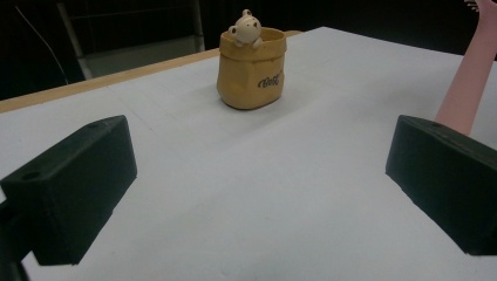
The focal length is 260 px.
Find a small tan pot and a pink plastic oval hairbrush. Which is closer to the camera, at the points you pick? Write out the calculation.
Small tan pot: pixel (251, 77), depth ~ 28.0 cm
Pink plastic oval hairbrush: pixel (457, 109), depth ~ 21.8 cm
Comparison: 21.8 < 28.0
Closer to the camera: pink plastic oval hairbrush
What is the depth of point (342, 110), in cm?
30.6
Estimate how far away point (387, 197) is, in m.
0.196
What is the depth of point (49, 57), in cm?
134.9
